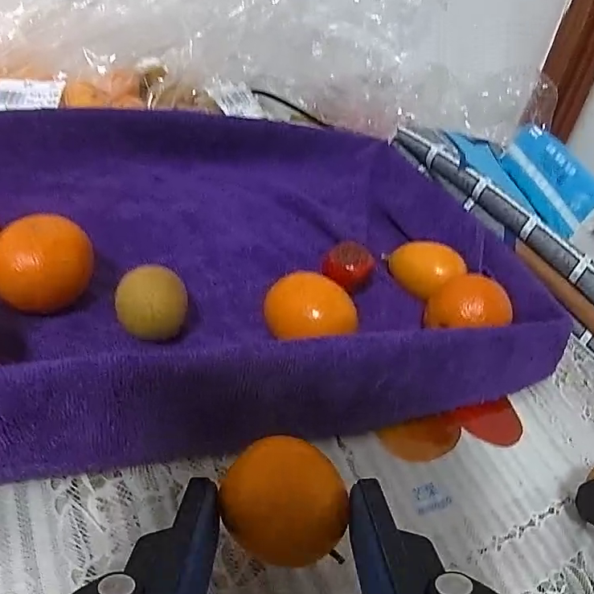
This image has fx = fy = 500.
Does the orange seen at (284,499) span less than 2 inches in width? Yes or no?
Yes.
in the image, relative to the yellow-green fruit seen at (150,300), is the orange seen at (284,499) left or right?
Right.
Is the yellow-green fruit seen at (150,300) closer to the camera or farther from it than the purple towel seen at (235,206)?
Closer.
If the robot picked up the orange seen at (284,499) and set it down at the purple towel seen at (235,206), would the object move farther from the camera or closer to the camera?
Farther.
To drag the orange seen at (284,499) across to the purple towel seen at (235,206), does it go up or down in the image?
Up.
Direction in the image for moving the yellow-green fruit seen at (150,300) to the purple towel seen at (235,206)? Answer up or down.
Up.
